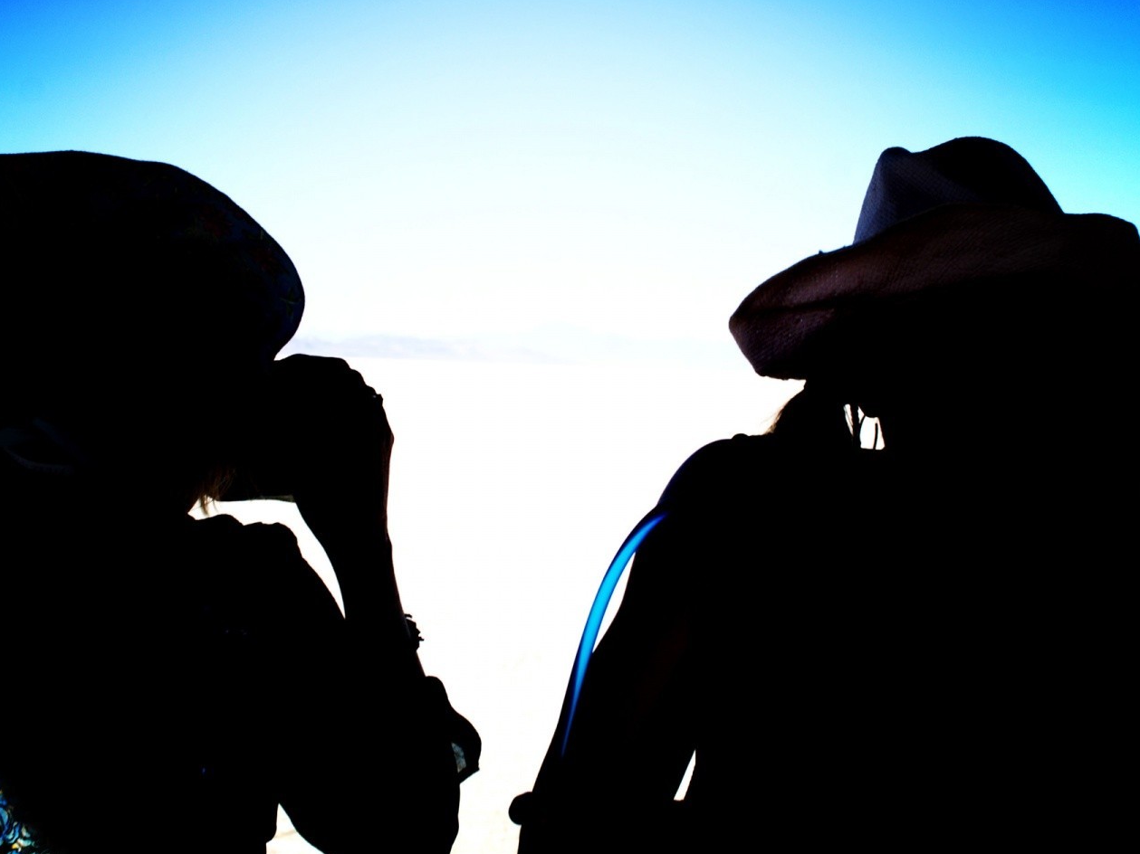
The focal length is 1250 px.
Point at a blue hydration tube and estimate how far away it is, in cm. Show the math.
Position in the image: (600, 617)
Edge pixels: (557, 754), (649, 513)
Size in pixels = √((649 - 557)² + (754 - 513)²) = 258 px
Real size ≈ 21.9 cm
Distance = focal length × real size / size in pixels = 1250 × 21.9 / 258 = 106.1 cm
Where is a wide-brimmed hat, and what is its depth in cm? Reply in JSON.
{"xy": [964, 252], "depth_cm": 104.9}
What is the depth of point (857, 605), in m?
1.001
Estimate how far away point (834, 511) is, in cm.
102.5
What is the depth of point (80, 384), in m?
0.986
